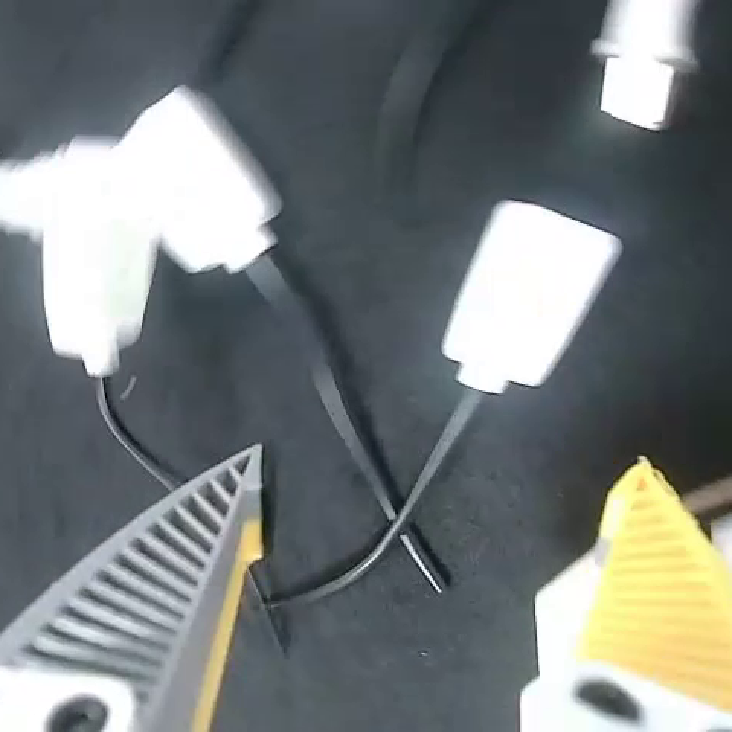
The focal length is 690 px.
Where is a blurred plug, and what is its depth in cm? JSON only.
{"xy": [115, 229], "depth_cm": 23.0}
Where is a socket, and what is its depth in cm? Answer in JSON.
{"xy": [529, 295], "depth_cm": 21.6}
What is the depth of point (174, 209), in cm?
22.7
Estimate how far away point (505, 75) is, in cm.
20.9
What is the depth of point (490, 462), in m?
0.233
